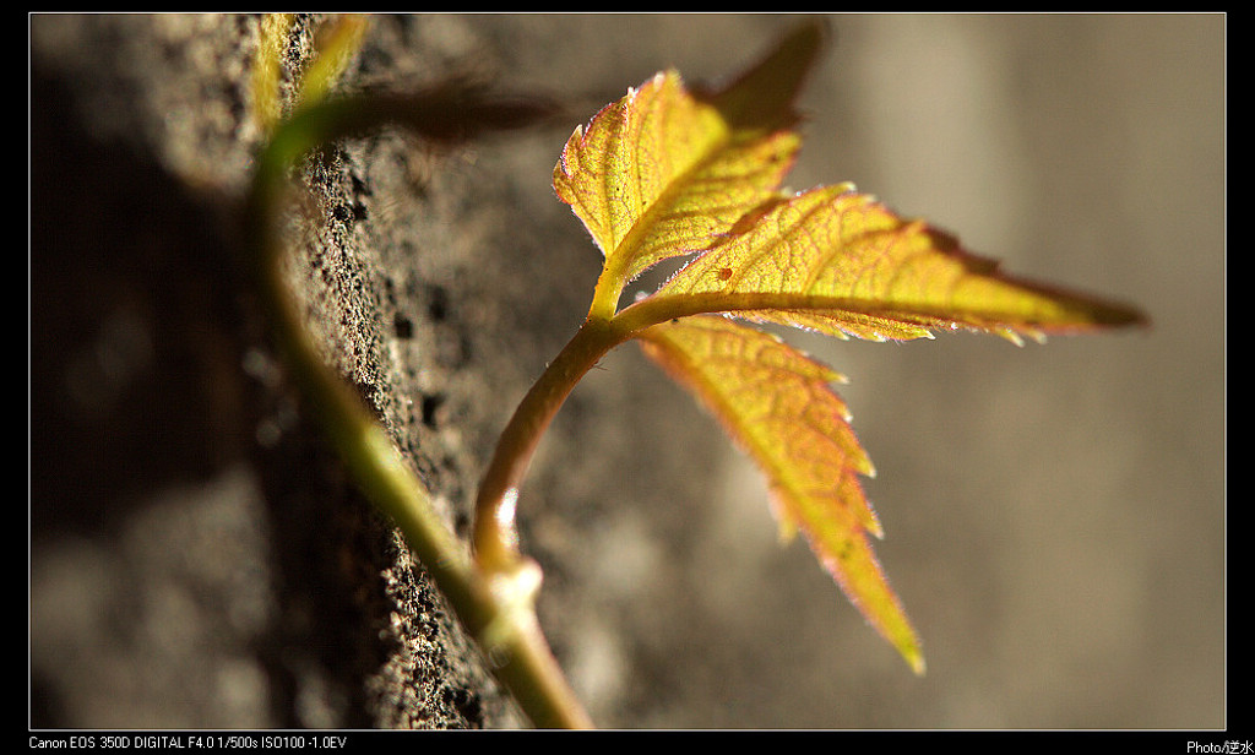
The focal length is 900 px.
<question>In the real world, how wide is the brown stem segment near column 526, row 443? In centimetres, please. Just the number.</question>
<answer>0.3</answer>
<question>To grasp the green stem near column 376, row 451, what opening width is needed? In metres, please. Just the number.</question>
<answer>0.004</answer>
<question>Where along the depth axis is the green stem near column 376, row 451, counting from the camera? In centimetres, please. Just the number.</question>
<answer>7.1</answer>
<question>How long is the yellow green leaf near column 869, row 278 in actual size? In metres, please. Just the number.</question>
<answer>0.034</answer>
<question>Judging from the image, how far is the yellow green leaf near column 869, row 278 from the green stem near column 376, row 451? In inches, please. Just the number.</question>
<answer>1.6</answer>
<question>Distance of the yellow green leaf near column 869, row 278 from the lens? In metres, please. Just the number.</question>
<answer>0.066</answer>
